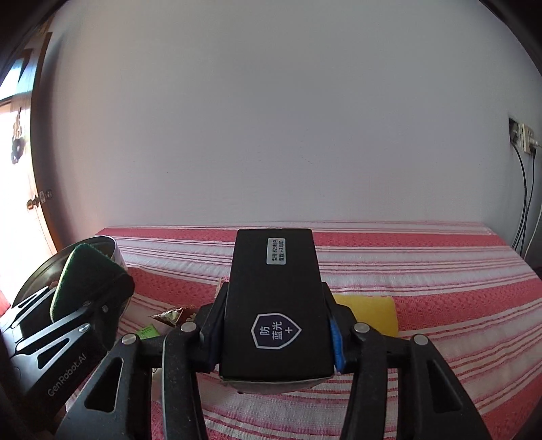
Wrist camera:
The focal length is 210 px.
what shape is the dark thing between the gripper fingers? it's a rectangular box shape.
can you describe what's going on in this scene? a black gripper is in front of a table covered with a red and white striped cloth, with a dark box between its fingers. behind it are a yellow object and some small crumpled or green bits, and a dark round container is off to the left. there's a plain pale wall at the back, with a door on the left and some cables on the right.
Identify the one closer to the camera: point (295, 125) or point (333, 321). point (333, 321)
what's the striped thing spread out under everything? it's a tablecloth or similar cloth covering the table.
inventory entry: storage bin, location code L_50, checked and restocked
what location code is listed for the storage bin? L_50
